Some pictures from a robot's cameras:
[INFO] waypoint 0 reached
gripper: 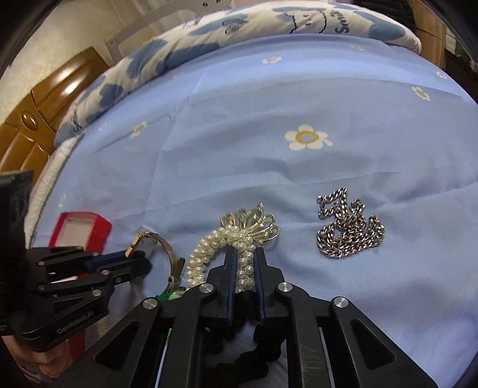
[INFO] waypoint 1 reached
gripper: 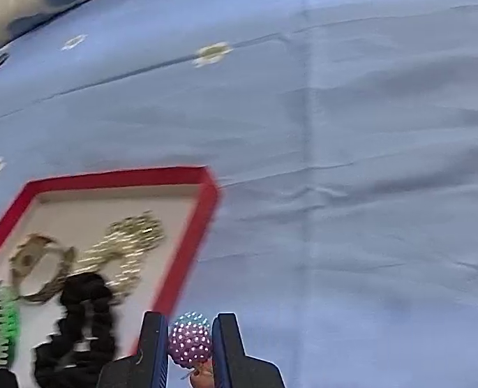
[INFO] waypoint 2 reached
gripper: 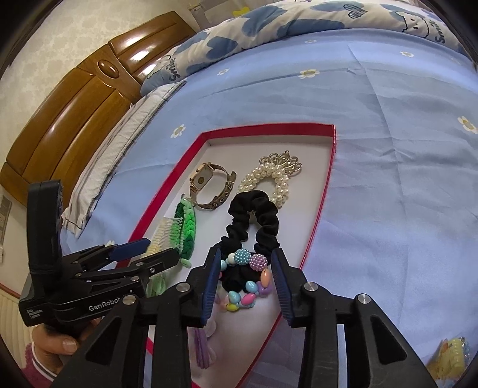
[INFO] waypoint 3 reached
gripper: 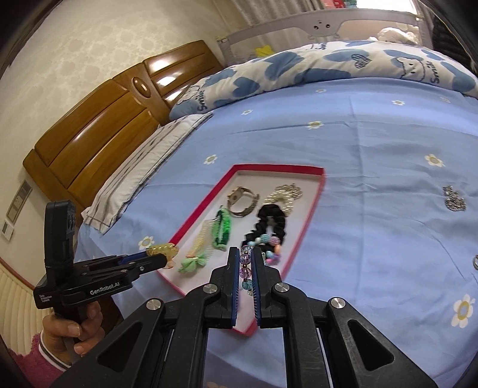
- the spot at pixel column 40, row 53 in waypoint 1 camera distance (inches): 29.1
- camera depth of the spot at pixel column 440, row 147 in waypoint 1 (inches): 11.3
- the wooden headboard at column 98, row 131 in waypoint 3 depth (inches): 29.4
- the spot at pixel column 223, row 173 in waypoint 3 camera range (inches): 18.2
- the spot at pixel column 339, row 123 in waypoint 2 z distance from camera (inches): 7.8
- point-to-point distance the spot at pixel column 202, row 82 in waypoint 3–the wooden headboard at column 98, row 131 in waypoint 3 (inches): 27.6
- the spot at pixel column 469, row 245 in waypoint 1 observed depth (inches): 9.1
